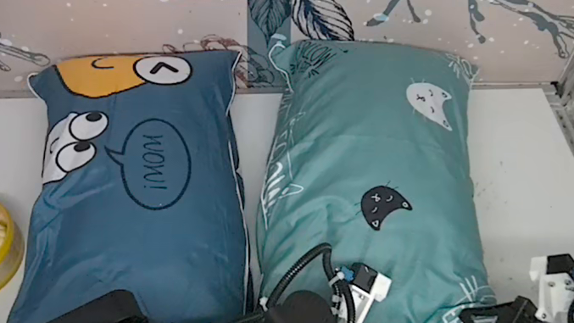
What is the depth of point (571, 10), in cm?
113.8
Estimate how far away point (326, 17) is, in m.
1.166
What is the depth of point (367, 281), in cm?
76.2
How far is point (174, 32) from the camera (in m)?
1.180
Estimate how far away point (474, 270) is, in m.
0.851
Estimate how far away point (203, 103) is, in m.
1.049
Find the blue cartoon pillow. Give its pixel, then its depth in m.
(135, 190), 0.901 m
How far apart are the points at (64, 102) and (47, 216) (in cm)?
21.2
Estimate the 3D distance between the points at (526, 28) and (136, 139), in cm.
76.8
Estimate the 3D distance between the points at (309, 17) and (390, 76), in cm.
20.3
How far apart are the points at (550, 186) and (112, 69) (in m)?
0.800
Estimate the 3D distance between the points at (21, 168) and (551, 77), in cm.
106.8
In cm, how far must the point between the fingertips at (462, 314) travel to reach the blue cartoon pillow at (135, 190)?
47.5
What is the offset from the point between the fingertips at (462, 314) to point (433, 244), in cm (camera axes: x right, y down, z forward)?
-1.7, -7.8, 6.2
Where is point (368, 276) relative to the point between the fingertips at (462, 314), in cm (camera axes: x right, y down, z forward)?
-12.3, -5.1, -1.7
